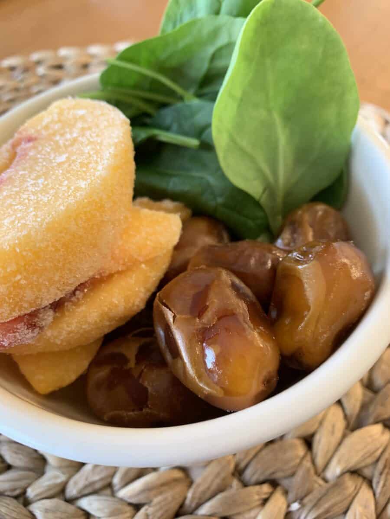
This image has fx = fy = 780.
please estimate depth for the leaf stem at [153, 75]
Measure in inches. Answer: 9.9 inches.
